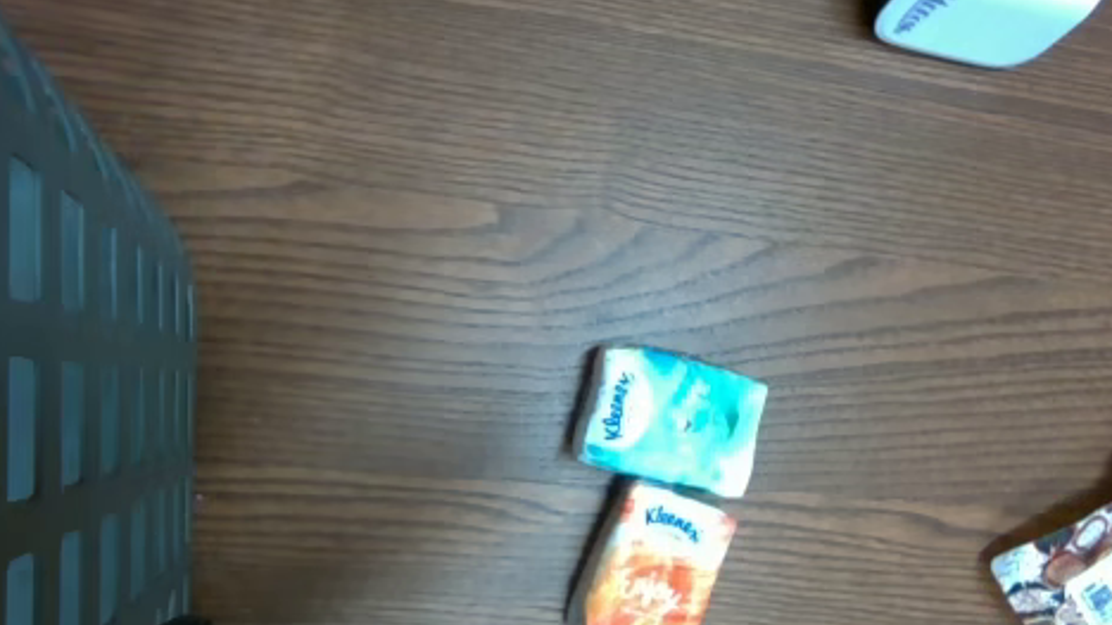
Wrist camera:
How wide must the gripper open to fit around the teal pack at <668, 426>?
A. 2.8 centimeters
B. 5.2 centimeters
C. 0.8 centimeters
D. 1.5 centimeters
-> B
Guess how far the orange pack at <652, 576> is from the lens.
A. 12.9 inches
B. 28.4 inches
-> A
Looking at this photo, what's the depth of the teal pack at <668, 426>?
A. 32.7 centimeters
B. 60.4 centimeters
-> A
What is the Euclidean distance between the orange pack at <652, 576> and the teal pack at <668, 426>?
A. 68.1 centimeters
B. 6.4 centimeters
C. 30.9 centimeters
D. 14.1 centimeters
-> B
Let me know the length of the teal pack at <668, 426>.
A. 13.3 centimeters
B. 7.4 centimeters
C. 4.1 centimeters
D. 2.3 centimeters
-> B
